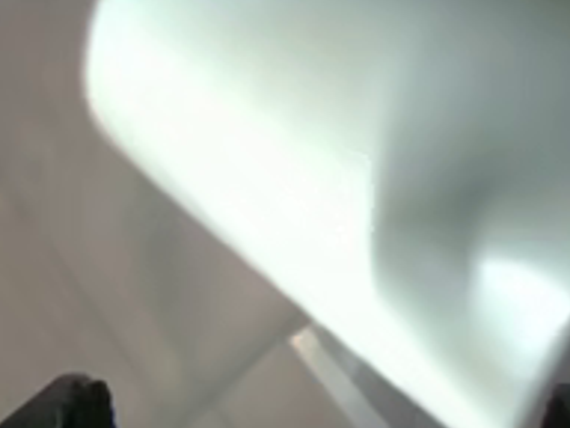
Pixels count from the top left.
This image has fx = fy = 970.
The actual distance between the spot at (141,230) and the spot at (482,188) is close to 13.4 cm.
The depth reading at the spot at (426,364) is 12.4 cm.
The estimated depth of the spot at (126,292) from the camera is 24.2 cm.
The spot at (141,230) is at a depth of 23.4 cm.
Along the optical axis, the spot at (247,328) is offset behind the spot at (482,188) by 11.9 cm.
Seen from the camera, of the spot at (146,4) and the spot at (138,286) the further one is the spot at (138,286).
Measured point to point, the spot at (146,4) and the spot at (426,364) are 6.4 cm apart.
